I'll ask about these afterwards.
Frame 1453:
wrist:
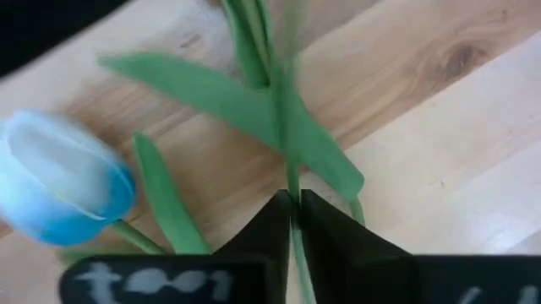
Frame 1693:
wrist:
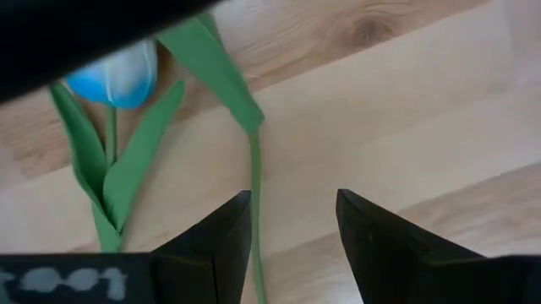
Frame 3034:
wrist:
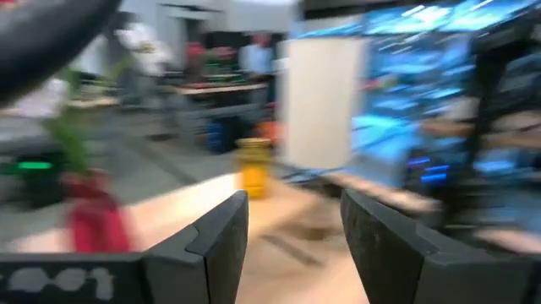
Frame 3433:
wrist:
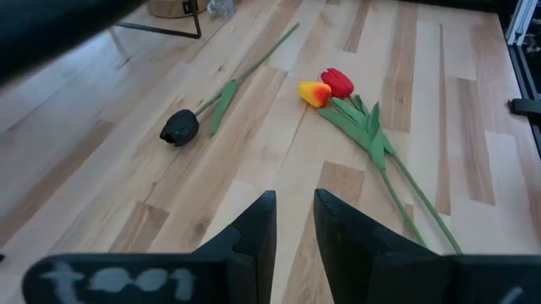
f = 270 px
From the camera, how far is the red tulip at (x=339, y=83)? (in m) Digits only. 0.35
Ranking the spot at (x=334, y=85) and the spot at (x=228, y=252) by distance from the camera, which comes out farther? spot at (x=334, y=85)
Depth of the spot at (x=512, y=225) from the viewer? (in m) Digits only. 0.26
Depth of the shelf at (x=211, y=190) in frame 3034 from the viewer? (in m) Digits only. 0.50
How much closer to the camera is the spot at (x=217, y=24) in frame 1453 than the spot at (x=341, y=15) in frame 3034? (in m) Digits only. 4.77
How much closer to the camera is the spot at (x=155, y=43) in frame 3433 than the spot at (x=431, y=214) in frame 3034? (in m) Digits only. 0.15
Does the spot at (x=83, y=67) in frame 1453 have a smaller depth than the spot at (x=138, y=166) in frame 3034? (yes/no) yes
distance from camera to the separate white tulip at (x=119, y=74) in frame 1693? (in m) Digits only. 0.10
